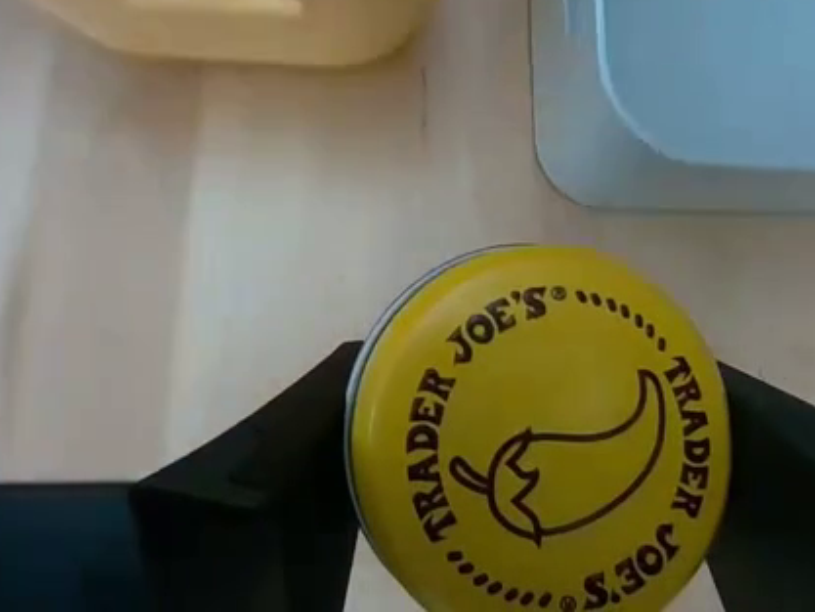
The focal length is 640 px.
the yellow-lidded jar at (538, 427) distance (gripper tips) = 37 millimeters
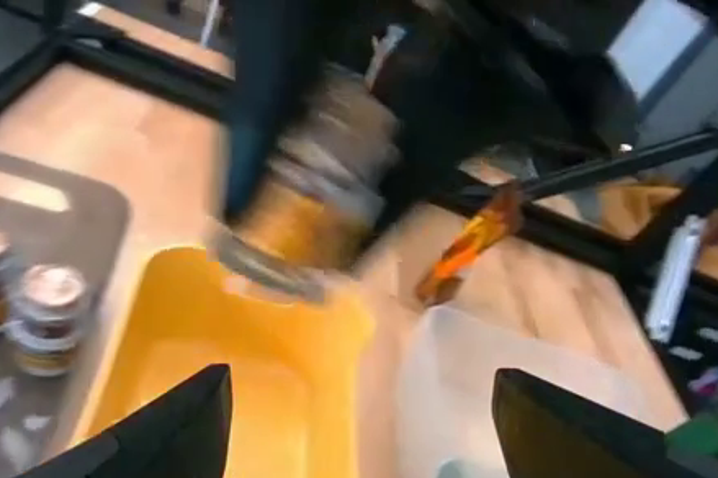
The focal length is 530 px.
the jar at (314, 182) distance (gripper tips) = 59 millimeters
